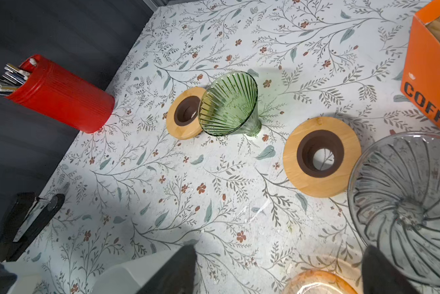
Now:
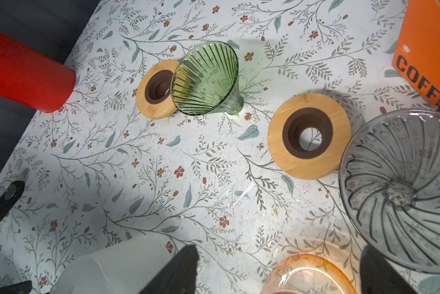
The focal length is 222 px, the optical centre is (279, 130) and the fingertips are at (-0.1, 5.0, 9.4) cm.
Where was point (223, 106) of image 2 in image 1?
[243, 128]
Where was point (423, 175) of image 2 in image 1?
[431, 195]
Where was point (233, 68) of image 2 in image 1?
[253, 94]
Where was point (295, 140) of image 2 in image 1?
[308, 160]
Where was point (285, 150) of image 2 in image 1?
[299, 169]
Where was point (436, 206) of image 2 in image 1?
out of view
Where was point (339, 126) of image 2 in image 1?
[350, 147]
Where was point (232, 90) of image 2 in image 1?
[251, 114]
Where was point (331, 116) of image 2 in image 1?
[343, 138]
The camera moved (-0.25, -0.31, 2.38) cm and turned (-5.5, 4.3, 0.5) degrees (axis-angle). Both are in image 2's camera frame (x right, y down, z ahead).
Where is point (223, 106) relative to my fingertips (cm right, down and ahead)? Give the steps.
Same point in image 1: (243, 128)
Lens distortion: small
Without the rotation = (243, 128) rotated by (5.5, -4.3, -0.5) degrees = (225, 107)
Parallax in x = 225 − 223 = 2 px, too small to triangulate
Estimated depth ≈ 26.4 cm
Right of the camera ≈ -6.7 cm
Down from the camera ≈ -2.7 cm
Offset = (right, down, depth) − fingertips = (-6.7, -2.7, 26.4) − (-0.1, 5.0, 9.4) = (-6.6, -7.7, 17.0) cm
Would the fingertips close on that exact spot? no
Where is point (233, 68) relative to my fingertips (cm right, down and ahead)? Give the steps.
Same point in image 1: (253, 94)
Lens distortion: small
Without the rotation = (253, 94) rotated by (5.5, -4.3, -0.5) degrees = (235, 71)
Parallax in y = 71 − 68 = 3 px, too small to triangulate
Estimated depth ≈ 27.1 cm
Right of the camera ≈ -5.6 cm
Down from the camera ≈ -7.2 cm
Offset = (right, down, depth) − fingertips = (-5.6, -7.2, 27.1) − (-0.1, 5.0, 9.4) = (-5.5, -12.2, 17.7) cm
Would the fingertips close on that exact spot? no
